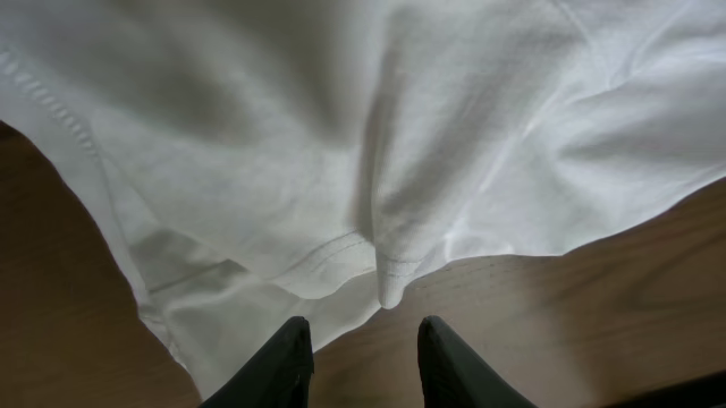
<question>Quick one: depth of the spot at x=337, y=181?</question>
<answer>Roughly 160 millimetres from the viewpoint.</answer>
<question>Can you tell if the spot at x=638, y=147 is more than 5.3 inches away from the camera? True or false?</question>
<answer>True.</answer>
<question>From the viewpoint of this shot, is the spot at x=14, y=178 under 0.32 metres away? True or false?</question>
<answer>True.</answer>
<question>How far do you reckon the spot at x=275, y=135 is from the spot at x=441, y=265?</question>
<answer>They're about 106 millimetres apart.</answer>
